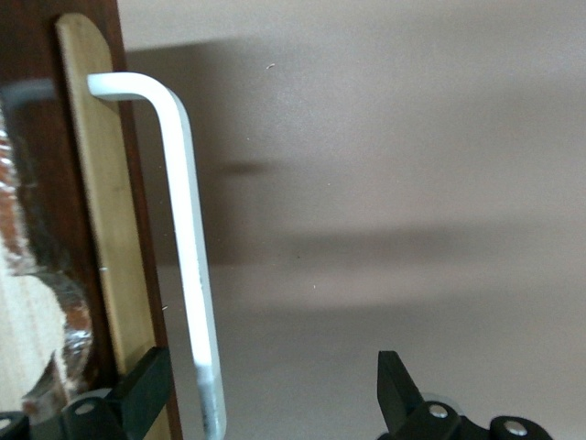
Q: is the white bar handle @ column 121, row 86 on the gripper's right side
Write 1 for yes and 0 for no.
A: 0
